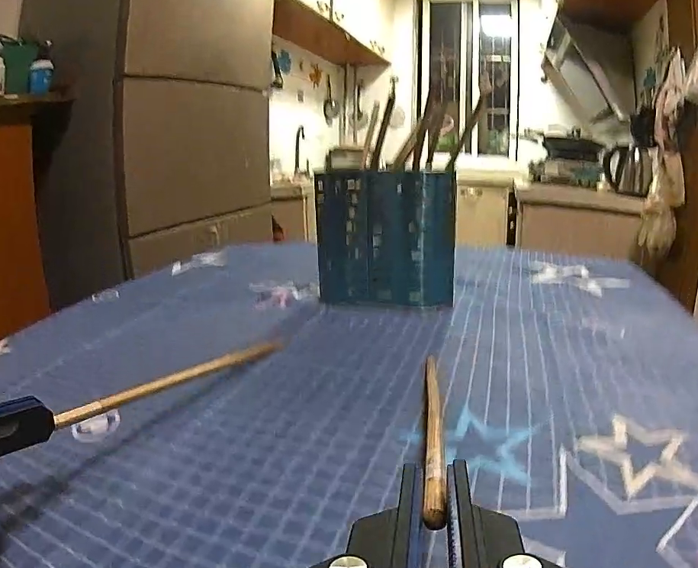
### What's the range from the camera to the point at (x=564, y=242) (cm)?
151.7 cm

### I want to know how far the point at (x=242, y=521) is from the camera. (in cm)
18.3 cm

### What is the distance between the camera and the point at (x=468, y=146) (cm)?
344.8 cm

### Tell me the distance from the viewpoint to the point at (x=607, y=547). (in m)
0.144 m

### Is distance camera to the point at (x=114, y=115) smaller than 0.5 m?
nope

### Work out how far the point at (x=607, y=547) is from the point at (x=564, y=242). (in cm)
153.8 cm

